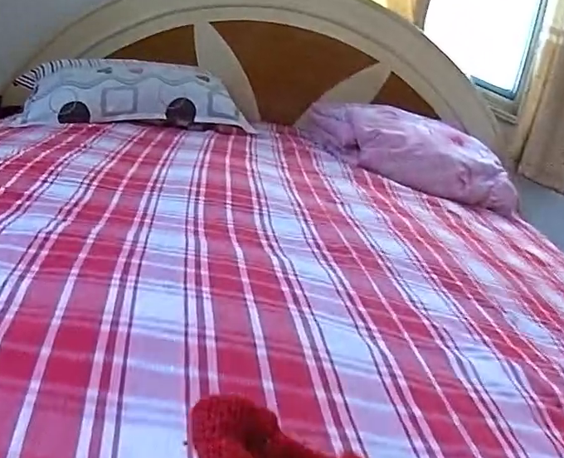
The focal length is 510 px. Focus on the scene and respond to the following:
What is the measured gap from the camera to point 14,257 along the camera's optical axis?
450 millimetres

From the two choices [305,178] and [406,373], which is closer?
[406,373]

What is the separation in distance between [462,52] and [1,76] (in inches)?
64.27

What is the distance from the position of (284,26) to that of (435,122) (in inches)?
22.10

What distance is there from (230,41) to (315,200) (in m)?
0.929

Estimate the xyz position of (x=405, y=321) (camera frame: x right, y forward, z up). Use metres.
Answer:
(0.133, 0.527, -0.095)

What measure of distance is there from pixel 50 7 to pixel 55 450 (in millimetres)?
1678

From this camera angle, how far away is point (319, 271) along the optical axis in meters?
0.591

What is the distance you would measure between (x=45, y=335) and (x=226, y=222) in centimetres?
35.5

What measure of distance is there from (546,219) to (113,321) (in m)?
1.954

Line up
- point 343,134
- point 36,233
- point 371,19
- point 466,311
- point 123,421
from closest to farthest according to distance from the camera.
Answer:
1. point 123,421
2. point 36,233
3. point 466,311
4. point 343,134
5. point 371,19

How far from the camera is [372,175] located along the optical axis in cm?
125.2

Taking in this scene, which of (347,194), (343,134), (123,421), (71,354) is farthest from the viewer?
(343,134)

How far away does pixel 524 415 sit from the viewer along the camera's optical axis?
0.414 meters

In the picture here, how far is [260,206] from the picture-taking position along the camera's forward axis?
0.777m

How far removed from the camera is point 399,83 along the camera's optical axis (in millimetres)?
1682

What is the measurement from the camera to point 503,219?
4.449ft

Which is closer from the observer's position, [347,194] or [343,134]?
[347,194]

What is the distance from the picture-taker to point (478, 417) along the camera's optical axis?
394 millimetres

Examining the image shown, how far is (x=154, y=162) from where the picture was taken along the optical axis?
35.70 inches

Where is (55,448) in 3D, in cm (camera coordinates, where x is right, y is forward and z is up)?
(-13.0, 24.9, -12.0)

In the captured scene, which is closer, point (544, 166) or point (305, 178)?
point (305, 178)

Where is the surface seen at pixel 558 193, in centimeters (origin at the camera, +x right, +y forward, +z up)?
(109.4, 183.1, 21.0)
